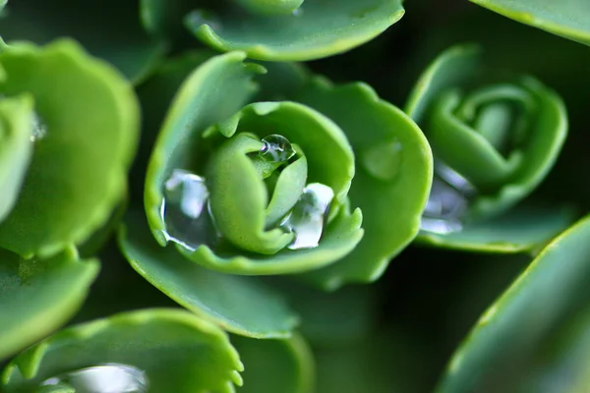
width of the rosette of leaves @ (269, 188)?
0.025 meters
